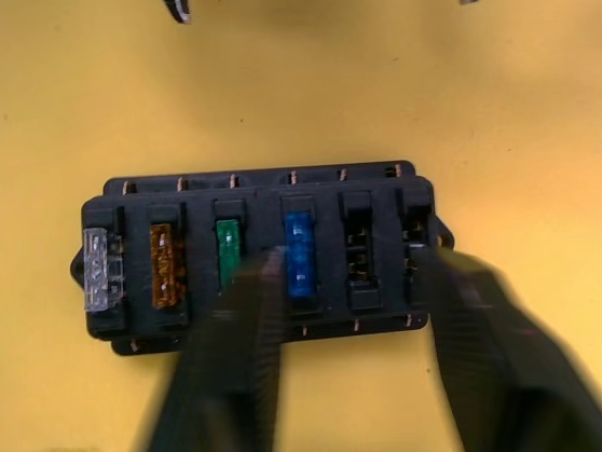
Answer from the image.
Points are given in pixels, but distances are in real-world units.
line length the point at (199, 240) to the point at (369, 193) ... 5 centimetres
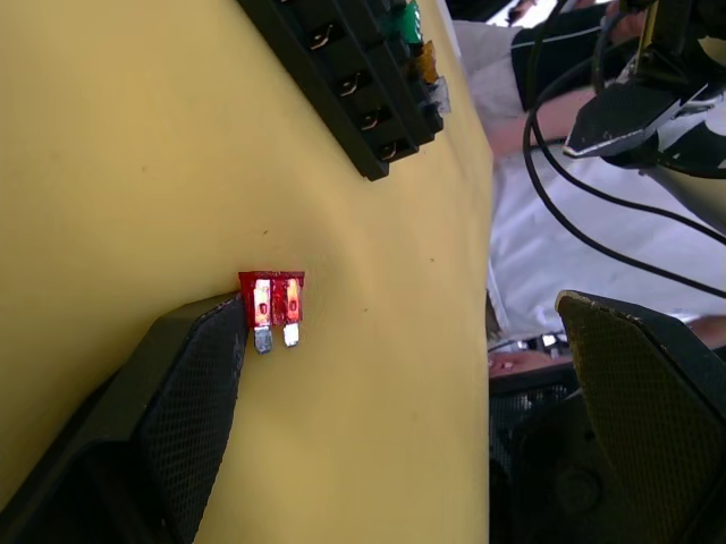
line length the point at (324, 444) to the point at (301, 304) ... 4 centimetres
